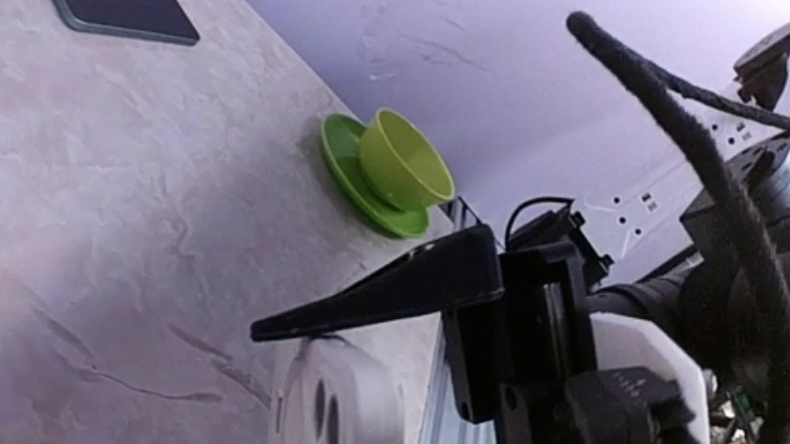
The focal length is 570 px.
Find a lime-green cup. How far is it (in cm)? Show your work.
Position in the image: (413, 182)
Opposite edges: (368, 127), (433, 203)
Apparent span = sqrt((433 - 368)^2 + (203 - 127)^2) = 100 px
Actual span ≈ 9.4 cm
Distance from the camera = focal length * actual span / apparent span = 570 * 9.4 / 100 = 53.6 cm
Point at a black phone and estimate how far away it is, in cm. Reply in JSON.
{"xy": [101, 4], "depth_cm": 39.7}
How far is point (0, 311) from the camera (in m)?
0.218
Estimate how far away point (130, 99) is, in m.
0.374
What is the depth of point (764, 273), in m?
0.074
